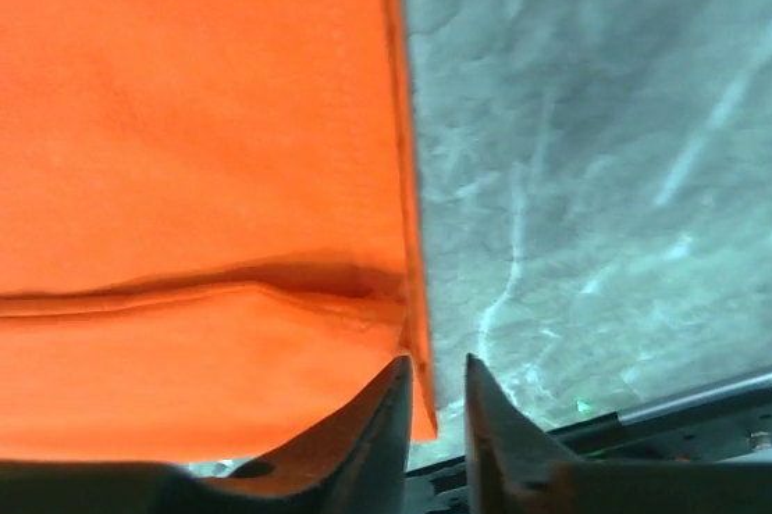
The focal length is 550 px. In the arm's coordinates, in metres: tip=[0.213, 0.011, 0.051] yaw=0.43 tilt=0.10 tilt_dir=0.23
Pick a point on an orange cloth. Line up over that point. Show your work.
Orange cloth: at (212, 267)
Where the gripper would land: (427, 255)
Error right in the image ≈ -0.067 m
Error up in the image ≈ 0.003 m
Image right, in the arm's axes = (cos(yaw), sin(yaw)) = (cos(0.43), sin(0.43)) = (0.909, 0.417)
Image up, in the arm's axes = (-sin(yaw), cos(yaw)) = (-0.417, 0.909)
Move = error right × image right + error up × image up = -0.067 × (0.909, 0.417) + 0.003 × (-0.417, 0.909) = (-0.062, -0.025) m
Goal = tip + move = (0.213, 0.011) + (-0.062, -0.025) = (0.151, -0.014) m
Distance to move = √((-0.062)² + (-0.025)²) = 0.067 m
Lined up before the move (within 0.02 m)? 0.067 ≥ 0.02, so no
